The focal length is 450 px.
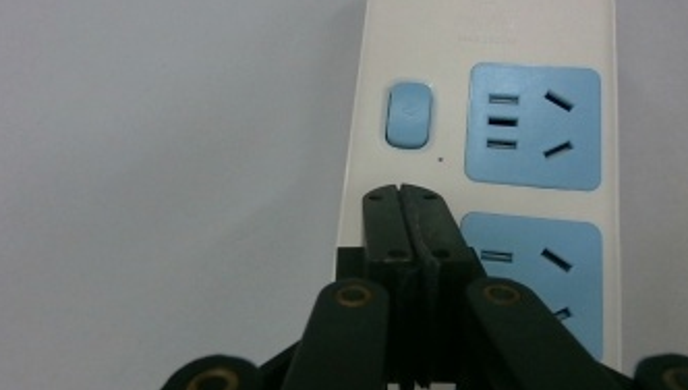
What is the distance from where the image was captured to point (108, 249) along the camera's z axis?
0.527 feet

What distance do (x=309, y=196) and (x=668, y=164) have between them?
0.385 ft

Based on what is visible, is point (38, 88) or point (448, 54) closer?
point (448, 54)

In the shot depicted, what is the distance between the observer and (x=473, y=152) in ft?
0.391

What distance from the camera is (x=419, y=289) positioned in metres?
0.076

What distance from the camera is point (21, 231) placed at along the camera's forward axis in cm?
16.7

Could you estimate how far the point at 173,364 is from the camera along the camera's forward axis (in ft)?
0.485

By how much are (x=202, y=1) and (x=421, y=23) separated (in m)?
0.098

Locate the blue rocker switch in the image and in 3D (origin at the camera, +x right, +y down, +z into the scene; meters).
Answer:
(411, 117), at (0.019, -0.021, 0.123)

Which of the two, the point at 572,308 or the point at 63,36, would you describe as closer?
the point at 572,308

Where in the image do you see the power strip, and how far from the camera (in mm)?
(533, 75), 122 mm

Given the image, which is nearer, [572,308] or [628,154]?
[572,308]

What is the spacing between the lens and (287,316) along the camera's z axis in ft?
0.479

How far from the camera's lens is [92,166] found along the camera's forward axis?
17.0cm

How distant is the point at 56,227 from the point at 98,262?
0.073 feet

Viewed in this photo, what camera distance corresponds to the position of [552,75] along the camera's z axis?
12.1 cm

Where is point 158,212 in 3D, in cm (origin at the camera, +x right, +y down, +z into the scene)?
(-6.5, 0.6, 16.1)

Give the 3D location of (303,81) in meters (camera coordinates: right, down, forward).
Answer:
(-0.015, -0.042, 0.166)
